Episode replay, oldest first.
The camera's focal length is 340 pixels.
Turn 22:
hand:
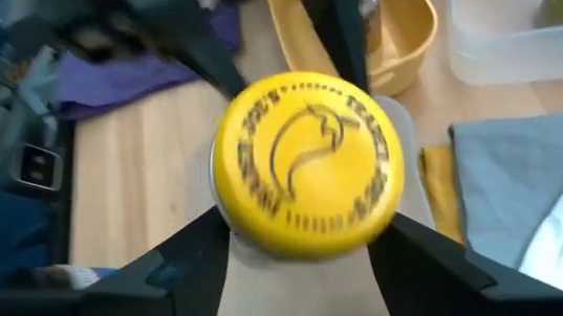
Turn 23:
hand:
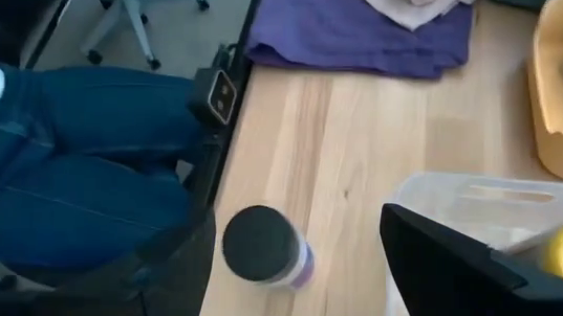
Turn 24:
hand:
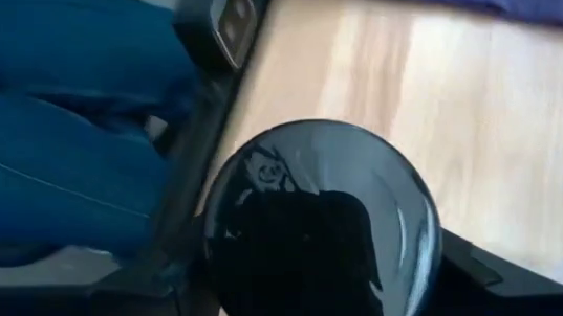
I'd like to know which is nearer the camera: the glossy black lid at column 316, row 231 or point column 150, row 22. The glossy black lid at column 316, row 231
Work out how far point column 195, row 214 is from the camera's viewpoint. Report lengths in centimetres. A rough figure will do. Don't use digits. Twenty centimetres
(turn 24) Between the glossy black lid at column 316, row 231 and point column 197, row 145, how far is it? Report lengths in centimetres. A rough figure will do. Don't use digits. Sixteen centimetres
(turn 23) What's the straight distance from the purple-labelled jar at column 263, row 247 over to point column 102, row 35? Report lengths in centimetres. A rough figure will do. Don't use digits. One hundred ninety-two centimetres
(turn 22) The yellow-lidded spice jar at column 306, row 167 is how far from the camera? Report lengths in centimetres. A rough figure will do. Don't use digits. Eight centimetres
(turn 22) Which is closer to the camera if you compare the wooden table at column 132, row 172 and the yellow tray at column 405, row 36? The yellow tray
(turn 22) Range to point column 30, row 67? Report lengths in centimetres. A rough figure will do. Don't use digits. One hundred sixty-one centimetres
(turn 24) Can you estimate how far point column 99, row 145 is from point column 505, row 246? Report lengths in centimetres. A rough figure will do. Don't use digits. Forty-five centimetres
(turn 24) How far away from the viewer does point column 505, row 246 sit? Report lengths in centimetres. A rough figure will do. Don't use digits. Eighteen centimetres
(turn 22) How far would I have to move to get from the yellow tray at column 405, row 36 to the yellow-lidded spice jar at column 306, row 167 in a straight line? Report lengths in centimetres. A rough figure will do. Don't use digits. Twenty-four centimetres
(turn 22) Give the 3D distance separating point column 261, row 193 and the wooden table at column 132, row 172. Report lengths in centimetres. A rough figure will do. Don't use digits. Thirty centimetres
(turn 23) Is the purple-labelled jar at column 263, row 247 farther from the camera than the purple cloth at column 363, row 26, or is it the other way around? The purple cloth
